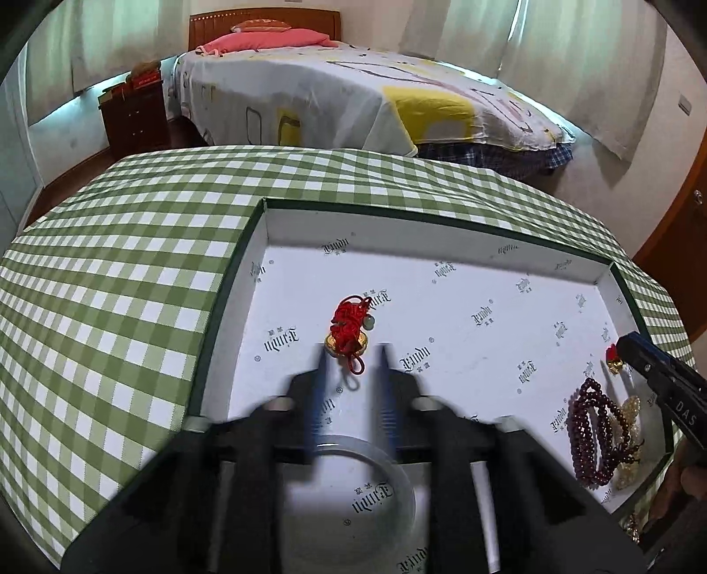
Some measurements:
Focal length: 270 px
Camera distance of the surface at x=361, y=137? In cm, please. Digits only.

34.1

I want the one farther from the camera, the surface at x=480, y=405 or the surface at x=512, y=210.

surface at x=512, y=210

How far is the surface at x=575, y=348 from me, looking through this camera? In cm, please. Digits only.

15.6

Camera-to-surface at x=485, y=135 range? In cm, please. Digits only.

46.4

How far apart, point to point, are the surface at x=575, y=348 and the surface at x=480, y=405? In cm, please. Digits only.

10.9

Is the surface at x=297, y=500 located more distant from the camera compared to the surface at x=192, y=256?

no

